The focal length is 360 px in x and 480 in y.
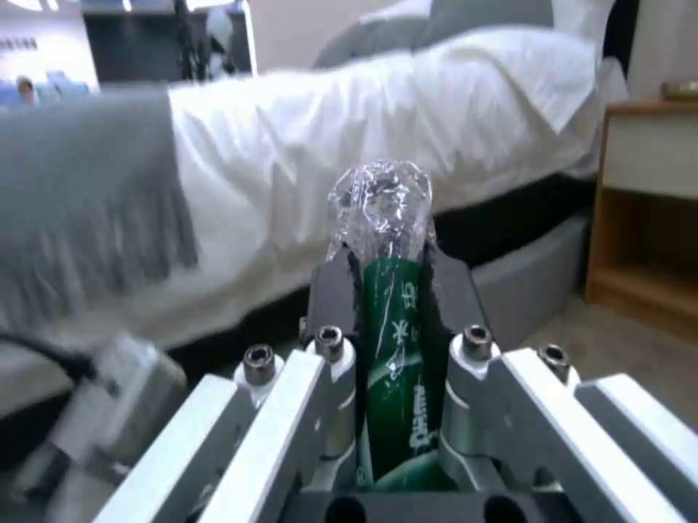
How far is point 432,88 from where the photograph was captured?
714mm

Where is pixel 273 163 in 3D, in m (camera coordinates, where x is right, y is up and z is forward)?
(-0.118, 0.115, 0.546)

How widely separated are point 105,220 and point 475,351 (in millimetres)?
493

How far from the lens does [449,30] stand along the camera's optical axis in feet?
3.724

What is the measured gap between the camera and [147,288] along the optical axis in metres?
0.474

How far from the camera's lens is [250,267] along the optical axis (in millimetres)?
550

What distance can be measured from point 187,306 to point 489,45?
0.791m

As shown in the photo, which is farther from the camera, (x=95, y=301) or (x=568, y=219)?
(x=568, y=219)

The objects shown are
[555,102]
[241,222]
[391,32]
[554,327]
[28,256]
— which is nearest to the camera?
[28,256]

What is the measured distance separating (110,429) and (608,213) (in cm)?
123.6

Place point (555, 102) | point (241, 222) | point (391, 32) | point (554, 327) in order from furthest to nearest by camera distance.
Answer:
point (391, 32) → point (554, 327) → point (555, 102) → point (241, 222)

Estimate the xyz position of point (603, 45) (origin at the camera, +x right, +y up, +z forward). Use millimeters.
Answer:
(815, 525, 1132)

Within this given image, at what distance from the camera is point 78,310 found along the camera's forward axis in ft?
1.443

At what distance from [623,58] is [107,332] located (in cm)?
150.8

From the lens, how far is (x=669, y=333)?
2.994 feet

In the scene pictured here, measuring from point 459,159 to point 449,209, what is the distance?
0.284 feet

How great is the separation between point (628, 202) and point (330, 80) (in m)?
0.980

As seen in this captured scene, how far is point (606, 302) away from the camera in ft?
3.414

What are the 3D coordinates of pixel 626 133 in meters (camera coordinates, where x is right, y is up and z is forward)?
(0.721, 0.253, 0.917)

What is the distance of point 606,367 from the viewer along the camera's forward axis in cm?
84.1

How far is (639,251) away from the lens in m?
1.131

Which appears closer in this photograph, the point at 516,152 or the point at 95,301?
the point at 95,301

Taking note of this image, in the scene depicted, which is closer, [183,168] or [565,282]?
[183,168]
